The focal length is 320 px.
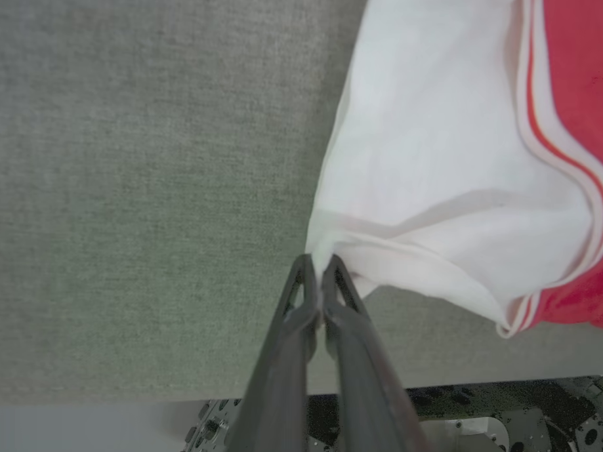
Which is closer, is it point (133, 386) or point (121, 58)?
point (121, 58)

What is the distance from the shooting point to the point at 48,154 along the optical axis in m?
0.112

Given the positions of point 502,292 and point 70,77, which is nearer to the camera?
point 70,77

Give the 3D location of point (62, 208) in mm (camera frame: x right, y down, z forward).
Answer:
(-84, -6, 117)

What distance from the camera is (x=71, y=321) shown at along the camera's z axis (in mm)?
129

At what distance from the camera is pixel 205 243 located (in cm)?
12.2

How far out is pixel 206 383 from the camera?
140 mm

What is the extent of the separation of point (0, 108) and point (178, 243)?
73mm

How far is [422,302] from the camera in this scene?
0.494 feet

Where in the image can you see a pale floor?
(34,431)

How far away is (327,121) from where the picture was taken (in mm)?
115

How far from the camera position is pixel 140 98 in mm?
109

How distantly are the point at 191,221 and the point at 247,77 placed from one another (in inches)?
2.13

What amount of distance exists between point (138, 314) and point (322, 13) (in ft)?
0.422

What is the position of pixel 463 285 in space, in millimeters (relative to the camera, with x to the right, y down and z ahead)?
(68, 25, 132)

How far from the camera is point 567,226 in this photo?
132 mm
